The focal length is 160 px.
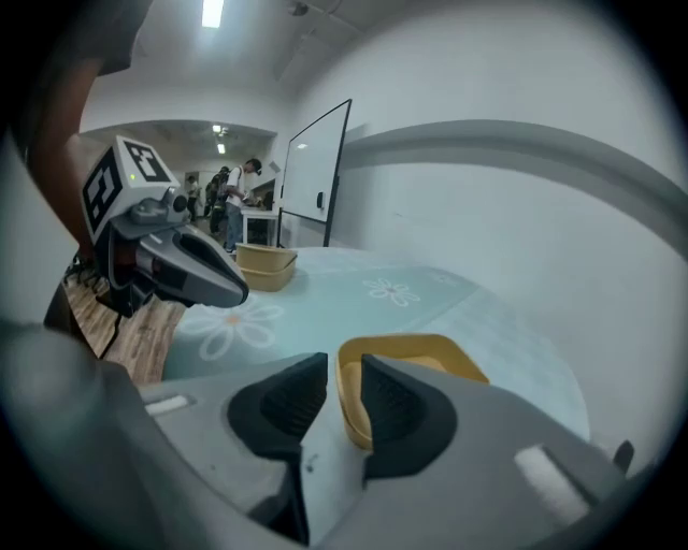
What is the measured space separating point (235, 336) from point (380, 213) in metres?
1.140

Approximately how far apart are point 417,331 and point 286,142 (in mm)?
3327

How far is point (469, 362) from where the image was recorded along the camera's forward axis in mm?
165

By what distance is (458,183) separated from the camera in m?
0.671

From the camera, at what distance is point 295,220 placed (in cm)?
237.9

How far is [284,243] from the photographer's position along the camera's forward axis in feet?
9.435

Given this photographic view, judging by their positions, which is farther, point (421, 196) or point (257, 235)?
point (257, 235)

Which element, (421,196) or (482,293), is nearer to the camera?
(482,293)

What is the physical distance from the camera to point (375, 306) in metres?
0.347

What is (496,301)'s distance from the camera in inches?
19.83

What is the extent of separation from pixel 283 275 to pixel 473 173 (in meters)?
0.955

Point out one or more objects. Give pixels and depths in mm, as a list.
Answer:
- whiteboard (317,177): 1144 mm

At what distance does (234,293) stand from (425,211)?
992 mm

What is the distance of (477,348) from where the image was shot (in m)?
0.249

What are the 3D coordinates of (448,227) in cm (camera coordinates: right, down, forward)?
(54.4, -25.5, 75.4)

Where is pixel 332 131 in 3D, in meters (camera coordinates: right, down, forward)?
(-0.096, -1.045, 0.945)

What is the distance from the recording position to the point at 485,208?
0.592 m

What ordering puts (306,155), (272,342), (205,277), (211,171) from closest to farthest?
(205,277) → (272,342) → (306,155) → (211,171)
